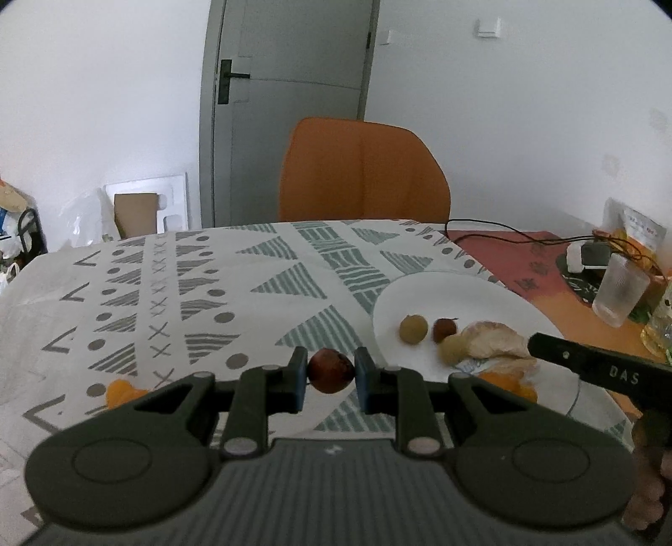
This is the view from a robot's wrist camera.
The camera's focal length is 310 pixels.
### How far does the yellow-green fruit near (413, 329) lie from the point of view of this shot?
The yellow-green fruit near (413, 329) sits about 27.0 cm away.

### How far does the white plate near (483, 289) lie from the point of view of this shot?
The white plate near (483, 289) sits about 32.2 cm away.

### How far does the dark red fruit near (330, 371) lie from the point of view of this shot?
The dark red fruit near (330, 371) sits about 12.7 cm away.

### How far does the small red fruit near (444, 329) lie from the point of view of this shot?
The small red fruit near (444, 329) sits about 27.7 cm away.

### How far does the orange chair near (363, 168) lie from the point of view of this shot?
The orange chair near (363, 168) sits about 77.0 cm away.

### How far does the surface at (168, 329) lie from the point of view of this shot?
The surface at (168, 329) sits about 24.7 cm away.

